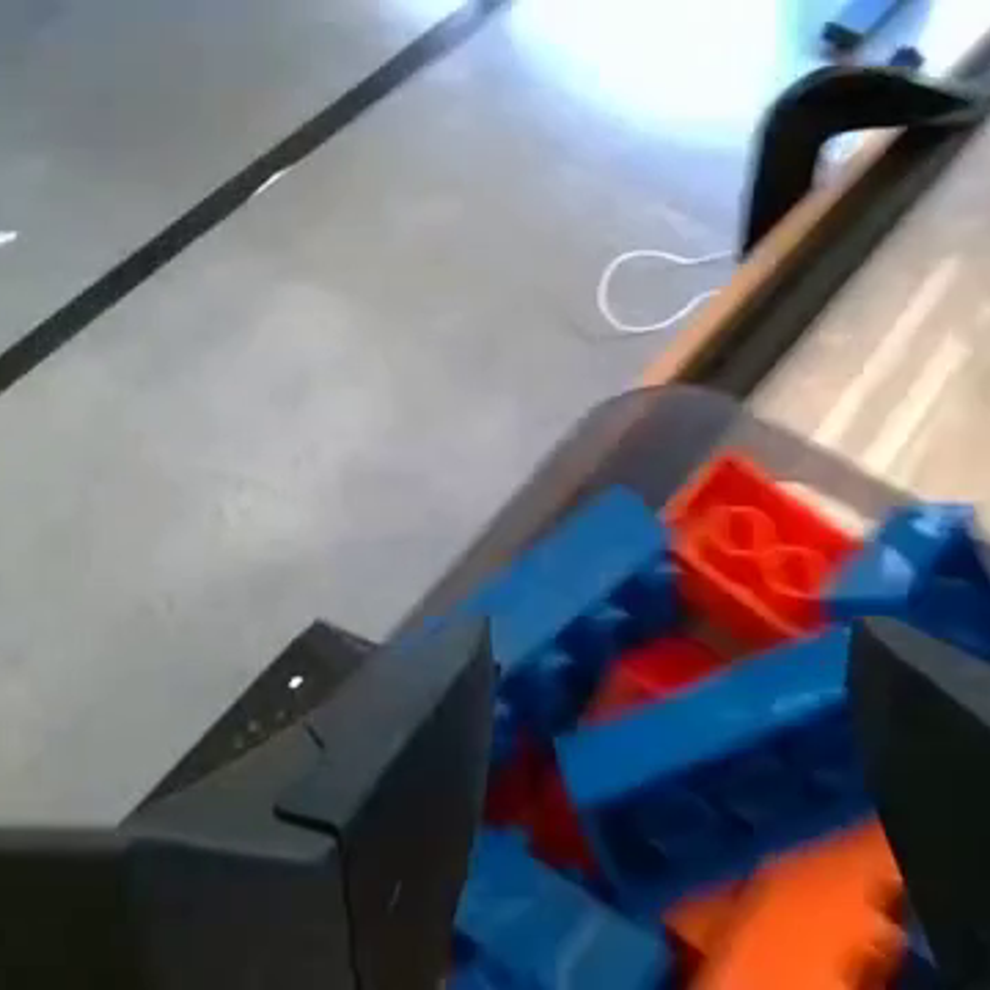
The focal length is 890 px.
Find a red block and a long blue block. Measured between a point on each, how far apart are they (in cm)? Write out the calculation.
Red block: at (765, 551), depth ≈ 18.6 cm
Long blue block: at (710, 779), depth ≈ 15.7 cm
Offset in the image plane ≈ 4.2 cm
Depth offset = 18.6 - 15.7 = 2.9 cm
Straight-line distance = sqrt(offset in the image plane^2 + depth offset^2) = sqrt(4.2^2 + 2.9^2) = 5.1 cm
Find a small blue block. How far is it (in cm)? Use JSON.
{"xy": [914, 578], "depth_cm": 17.1}
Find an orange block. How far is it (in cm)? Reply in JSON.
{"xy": [815, 936], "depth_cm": 15.6}
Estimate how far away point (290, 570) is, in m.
1.15
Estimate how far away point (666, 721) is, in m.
0.16
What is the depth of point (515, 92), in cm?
162.0
